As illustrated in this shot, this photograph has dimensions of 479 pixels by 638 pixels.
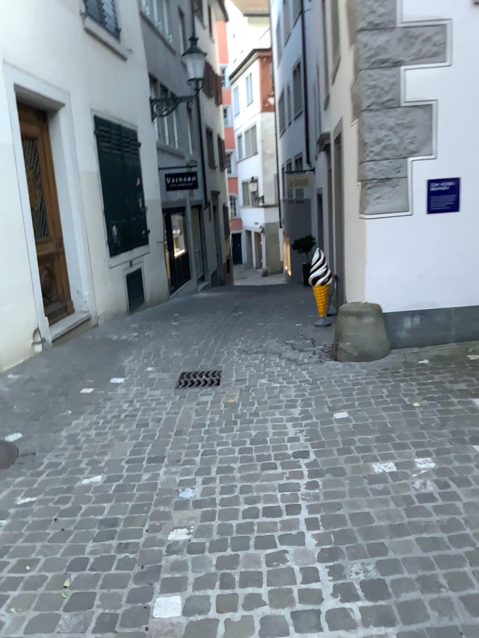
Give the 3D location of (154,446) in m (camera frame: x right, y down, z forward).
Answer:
(-0.50, 0.79, 3.13)

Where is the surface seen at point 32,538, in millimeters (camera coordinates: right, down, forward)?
(-877, 965, 2254)

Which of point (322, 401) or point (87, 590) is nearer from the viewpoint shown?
point (87, 590)

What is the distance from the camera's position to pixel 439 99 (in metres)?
4.28

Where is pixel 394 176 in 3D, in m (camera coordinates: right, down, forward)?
(1.30, -1.13, 4.43)

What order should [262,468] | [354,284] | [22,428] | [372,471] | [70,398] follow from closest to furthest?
[372,471] → [262,468] → [22,428] → [70,398] → [354,284]

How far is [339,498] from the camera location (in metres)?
2.34

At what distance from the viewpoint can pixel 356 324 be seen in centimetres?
448

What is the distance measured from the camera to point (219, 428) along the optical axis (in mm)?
3314

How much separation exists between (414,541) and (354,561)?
0.83 ft

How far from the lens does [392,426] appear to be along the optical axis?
305 centimetres

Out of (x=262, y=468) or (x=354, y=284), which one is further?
(x=354, y=284)

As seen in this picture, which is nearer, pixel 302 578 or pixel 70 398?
pixel 302 578

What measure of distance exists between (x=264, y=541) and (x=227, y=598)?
33 centimetres

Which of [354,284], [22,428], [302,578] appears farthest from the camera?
[354,284]

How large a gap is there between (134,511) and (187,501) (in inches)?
9.5

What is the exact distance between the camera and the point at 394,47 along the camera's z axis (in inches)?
165

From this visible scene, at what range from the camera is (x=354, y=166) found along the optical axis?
4.45 metres

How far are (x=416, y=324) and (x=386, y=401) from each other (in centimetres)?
141

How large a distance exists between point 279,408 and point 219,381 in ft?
2.84

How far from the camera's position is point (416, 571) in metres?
1.82

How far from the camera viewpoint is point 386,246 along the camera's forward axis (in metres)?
4.53

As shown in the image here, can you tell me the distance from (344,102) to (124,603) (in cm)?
413
